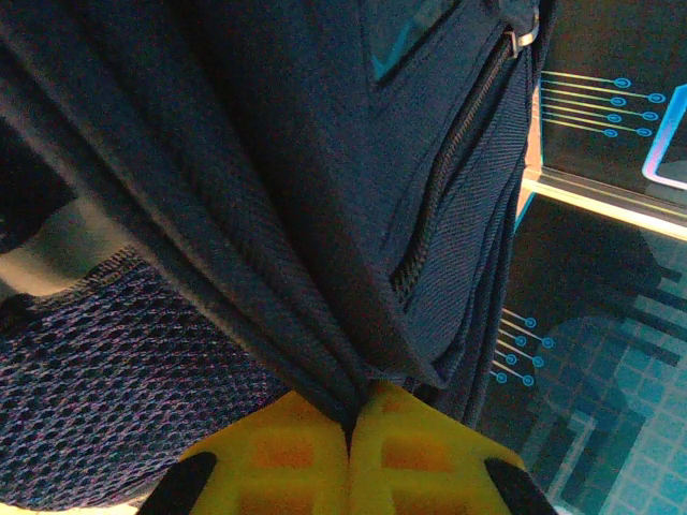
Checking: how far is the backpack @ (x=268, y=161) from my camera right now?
3.1 inches
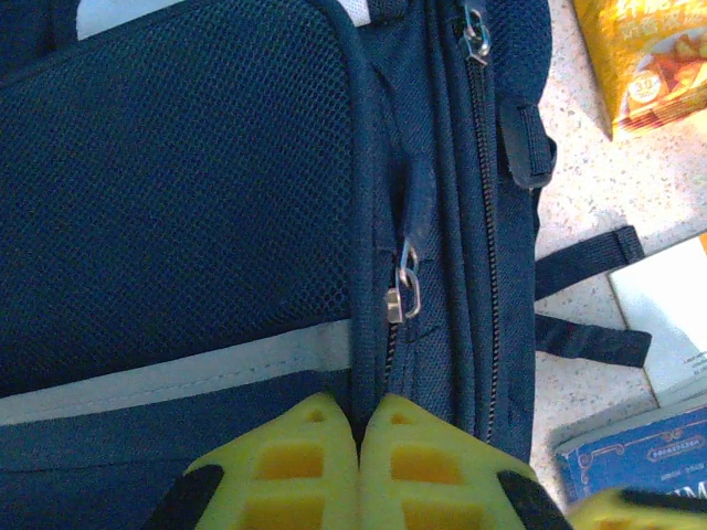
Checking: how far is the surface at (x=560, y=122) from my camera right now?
11.8 inches
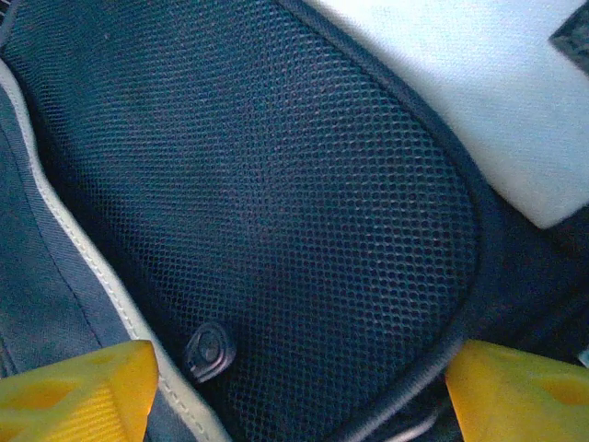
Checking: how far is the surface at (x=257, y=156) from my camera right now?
4.1 inches
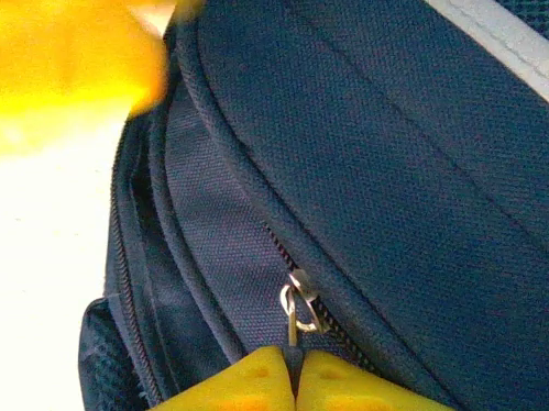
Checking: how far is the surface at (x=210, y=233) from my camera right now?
4.5 inches
